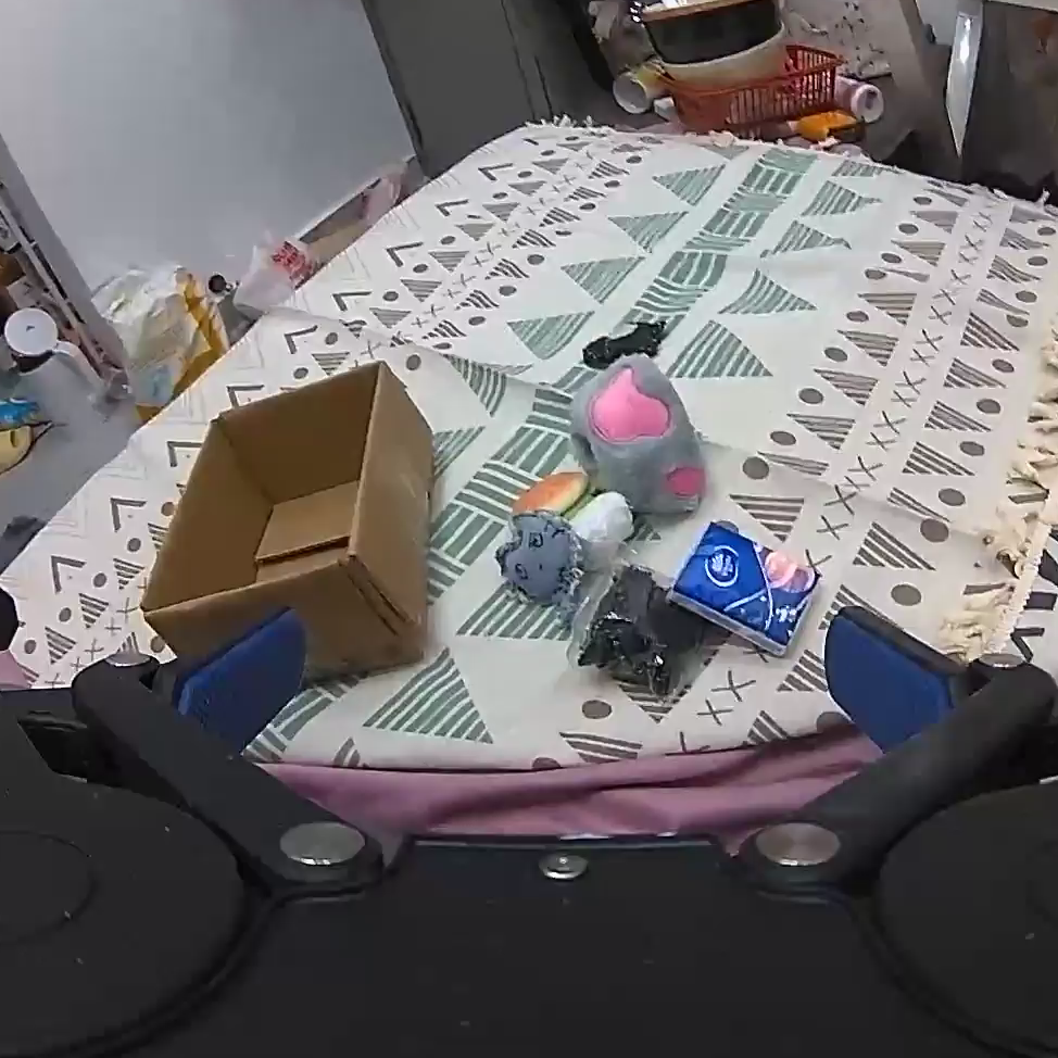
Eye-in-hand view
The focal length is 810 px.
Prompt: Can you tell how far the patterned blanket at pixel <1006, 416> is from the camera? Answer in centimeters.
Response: It's 50.7 centimeters away.

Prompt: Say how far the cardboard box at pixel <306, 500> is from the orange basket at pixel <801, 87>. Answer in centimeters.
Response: Straight line: 70.5 centimeters.

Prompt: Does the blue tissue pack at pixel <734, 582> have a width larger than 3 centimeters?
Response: yes

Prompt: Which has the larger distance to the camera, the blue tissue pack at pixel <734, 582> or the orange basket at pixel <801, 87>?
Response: The orange basket is further.

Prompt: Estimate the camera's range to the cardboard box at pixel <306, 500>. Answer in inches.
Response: 24.9 inches or so.

